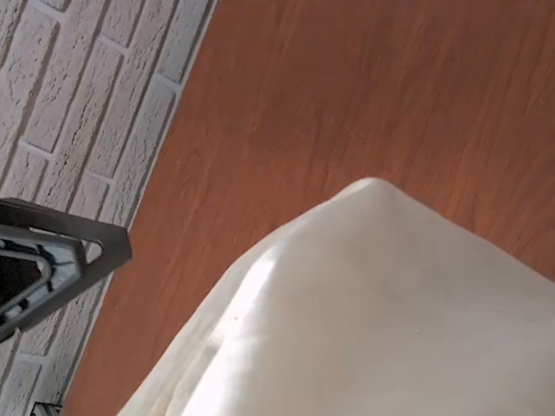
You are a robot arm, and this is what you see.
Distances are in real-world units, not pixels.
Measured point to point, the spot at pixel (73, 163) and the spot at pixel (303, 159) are 0.356 m apart.
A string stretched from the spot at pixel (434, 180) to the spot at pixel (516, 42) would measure 0.096 m.
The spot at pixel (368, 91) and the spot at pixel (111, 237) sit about 0.283 m from each other.
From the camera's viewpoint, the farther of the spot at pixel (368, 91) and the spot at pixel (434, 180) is the spot at pixel (368, 91).
